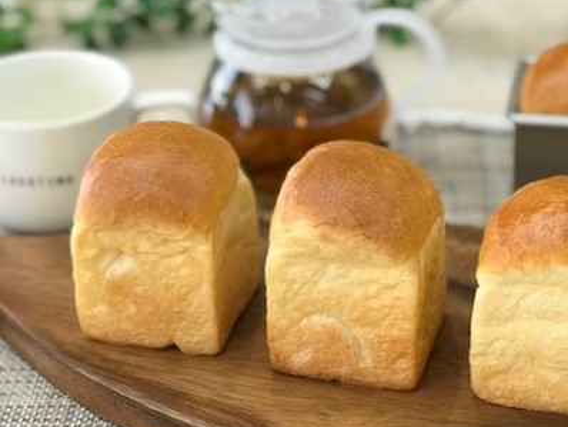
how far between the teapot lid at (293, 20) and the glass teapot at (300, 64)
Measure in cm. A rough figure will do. 2 cm
